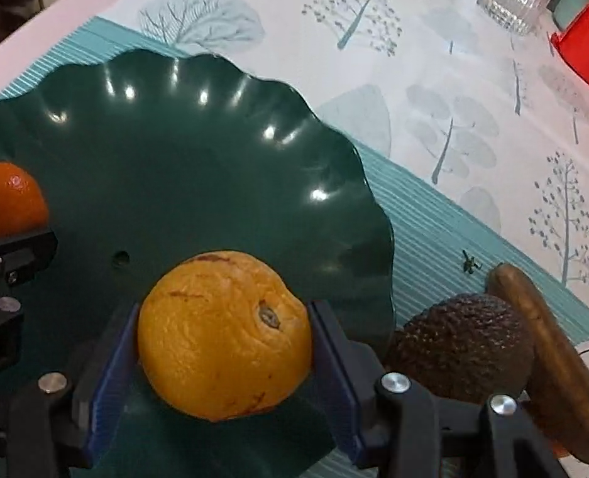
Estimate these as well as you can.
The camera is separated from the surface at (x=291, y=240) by 0.19 metres.
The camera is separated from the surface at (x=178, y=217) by 0.18 metres.
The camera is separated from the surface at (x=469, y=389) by 0.13 metres.
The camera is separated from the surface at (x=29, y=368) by 0.14 metres.
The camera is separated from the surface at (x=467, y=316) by 0.14 metres.
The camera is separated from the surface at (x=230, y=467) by 0.13 metres.
